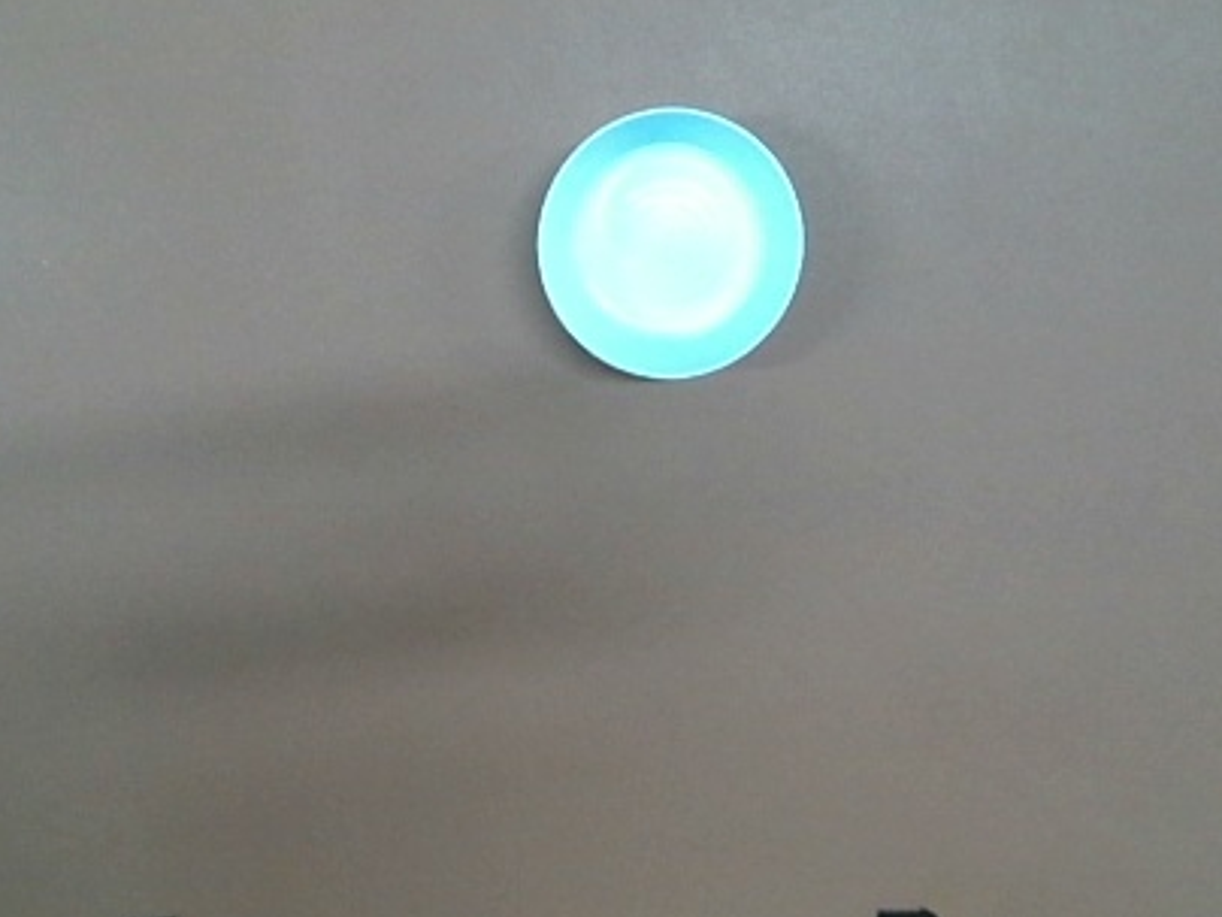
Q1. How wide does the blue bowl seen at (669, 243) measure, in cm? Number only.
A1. 12.7

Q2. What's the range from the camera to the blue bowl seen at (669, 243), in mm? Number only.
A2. 564

